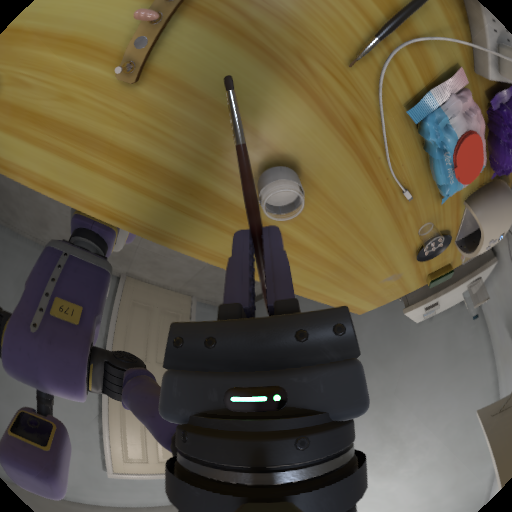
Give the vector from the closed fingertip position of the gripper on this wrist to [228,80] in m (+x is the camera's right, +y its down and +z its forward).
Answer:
(-0.016, -0.081, -0.050)

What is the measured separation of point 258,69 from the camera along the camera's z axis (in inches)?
4.57

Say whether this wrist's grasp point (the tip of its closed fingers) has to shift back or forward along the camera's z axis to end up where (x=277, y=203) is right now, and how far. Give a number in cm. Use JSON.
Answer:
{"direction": "forward", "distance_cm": 9.2}

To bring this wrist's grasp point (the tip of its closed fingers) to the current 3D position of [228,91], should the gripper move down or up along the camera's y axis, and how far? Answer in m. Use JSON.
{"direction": "up", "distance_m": 0.075}

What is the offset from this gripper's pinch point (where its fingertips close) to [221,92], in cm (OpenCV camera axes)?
(-3.0, -12.6, 0.2)

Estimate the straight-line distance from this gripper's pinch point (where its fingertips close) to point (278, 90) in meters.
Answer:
0.13

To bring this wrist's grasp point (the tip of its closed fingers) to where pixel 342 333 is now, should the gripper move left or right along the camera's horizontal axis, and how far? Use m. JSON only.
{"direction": "right", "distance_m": 0.027}

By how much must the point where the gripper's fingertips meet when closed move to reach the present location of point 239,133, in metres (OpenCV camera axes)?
(-0.010, -0.053, -0.036)

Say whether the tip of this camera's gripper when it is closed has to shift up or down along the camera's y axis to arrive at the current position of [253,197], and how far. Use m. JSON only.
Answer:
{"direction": "up", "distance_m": 0.021}

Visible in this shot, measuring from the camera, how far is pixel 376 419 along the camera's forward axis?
0.89 m

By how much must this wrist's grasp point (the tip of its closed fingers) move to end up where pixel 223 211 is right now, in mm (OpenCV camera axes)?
(-42, -44, 120)

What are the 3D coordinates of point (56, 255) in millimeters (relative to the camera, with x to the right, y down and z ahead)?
(-433, -1, 292)

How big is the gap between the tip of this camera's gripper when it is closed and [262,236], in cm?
0.9

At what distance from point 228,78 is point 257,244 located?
0.10 m

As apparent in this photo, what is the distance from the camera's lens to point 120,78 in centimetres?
9.6

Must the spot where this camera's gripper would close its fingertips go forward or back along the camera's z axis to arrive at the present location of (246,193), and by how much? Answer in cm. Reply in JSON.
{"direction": "back", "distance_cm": 1.9}

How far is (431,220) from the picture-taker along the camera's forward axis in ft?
0.90

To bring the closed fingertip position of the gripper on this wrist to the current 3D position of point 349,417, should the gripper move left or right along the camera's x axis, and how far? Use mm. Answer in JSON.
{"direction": "right", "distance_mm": 26}
